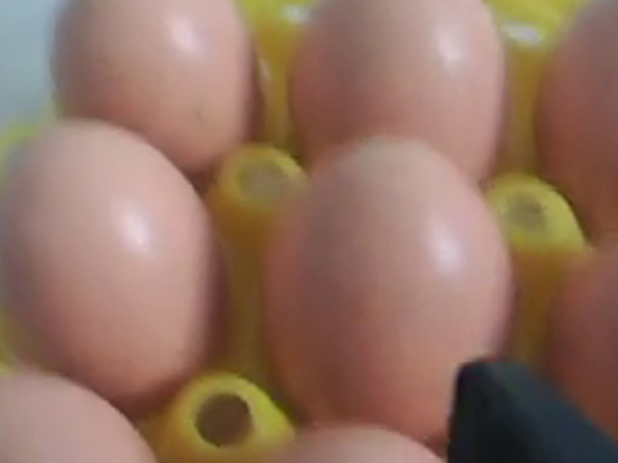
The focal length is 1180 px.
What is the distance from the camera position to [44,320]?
18.6 cm

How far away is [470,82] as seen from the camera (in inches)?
8.33

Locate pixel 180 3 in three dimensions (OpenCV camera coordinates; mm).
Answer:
(-23, -42, 212)

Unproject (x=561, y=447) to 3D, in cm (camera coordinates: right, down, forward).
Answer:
(2.0, 1.7, 9.8)

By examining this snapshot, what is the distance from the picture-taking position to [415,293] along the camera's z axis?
0.600ft

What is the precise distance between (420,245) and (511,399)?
0.078 meters

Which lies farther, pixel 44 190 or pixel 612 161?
pixel 612 161

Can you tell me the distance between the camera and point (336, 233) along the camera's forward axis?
18.7cm

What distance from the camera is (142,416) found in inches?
7.70

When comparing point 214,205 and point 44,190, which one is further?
point 214,205

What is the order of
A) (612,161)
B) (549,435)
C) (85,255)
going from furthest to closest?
(612,161), (85,255), (549,435)

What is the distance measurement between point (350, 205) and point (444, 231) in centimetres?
1.5

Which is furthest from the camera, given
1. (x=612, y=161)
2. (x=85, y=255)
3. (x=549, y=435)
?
(x=612, y=161)

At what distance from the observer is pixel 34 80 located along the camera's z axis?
301 millimetres

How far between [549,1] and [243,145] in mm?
78

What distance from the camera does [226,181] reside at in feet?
0.710

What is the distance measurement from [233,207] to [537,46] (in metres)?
0.069

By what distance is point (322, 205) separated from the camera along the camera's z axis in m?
0.190

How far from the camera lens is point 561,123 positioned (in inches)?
8.70

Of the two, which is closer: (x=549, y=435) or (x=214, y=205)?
(x=549, y=435)

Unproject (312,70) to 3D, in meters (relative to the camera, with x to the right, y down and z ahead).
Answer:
(0.001, -0.029, 0.216)

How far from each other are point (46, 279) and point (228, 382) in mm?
34

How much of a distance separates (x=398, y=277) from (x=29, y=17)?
0.171m
